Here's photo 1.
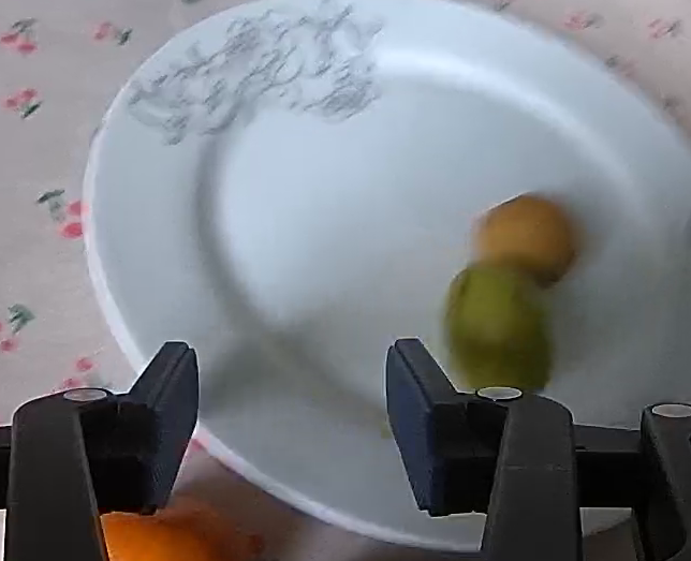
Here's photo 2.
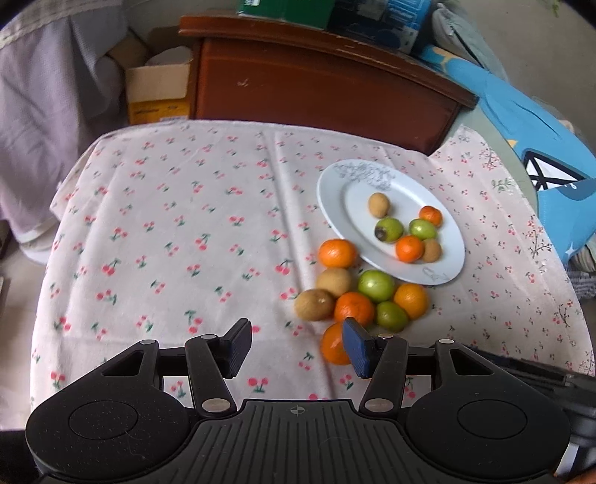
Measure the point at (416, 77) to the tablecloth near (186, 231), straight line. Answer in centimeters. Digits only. 38.7
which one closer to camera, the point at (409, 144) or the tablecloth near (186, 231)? tablecloth near (186, 231)
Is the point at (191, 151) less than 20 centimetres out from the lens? no
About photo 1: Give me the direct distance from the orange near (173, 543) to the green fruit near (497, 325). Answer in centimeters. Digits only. 9.5
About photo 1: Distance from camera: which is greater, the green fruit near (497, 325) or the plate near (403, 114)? plate
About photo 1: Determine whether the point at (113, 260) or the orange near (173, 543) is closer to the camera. orange near (173, 543)
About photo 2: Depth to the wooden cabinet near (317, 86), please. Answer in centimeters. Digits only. 34.6
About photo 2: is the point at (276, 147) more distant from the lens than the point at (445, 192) no
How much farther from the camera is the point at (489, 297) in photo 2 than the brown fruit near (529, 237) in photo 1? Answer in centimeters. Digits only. 7.0
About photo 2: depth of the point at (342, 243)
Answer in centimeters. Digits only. 24.0
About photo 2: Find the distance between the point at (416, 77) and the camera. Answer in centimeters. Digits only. 32.9
